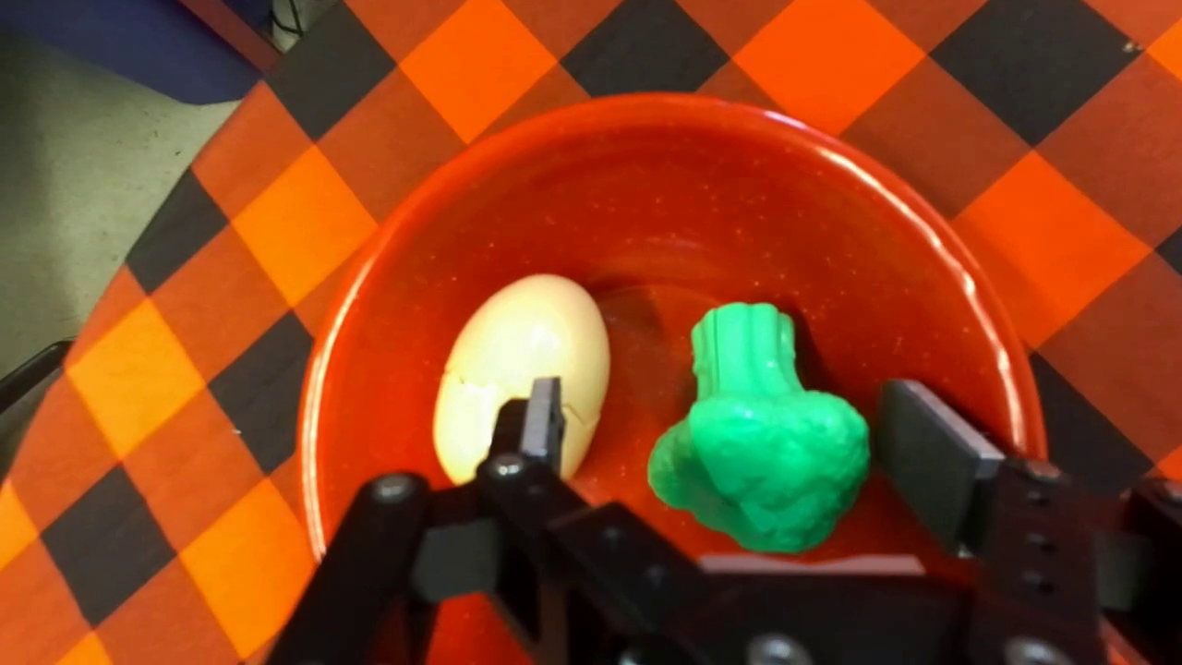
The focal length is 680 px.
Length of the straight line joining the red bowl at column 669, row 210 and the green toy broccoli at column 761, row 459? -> 71 mm.
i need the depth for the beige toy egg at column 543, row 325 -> 170 mm.
